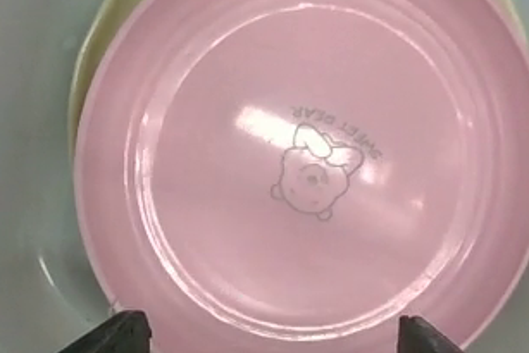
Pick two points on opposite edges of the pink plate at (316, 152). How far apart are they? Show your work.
Actual size ~ 20.0 cm
Opposite edges: (111, 297), (511, 28)
Size in the image = sqrt((511 - 111)**2 + (297 - 28)**2) = 482 px
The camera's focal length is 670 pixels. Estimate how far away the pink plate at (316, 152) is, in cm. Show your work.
Distance from the camera = focal length * actual size / size in the image = 670 * 20.0 / 482 = 27.8 cm
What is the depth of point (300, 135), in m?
0.29
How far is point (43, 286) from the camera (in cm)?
28.4
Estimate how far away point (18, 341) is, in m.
0.28
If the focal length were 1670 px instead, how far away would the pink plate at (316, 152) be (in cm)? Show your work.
Distance from the camera = focal length * actual size / size in the image = 1670 * 20.0 / 482 = 69.3 cm
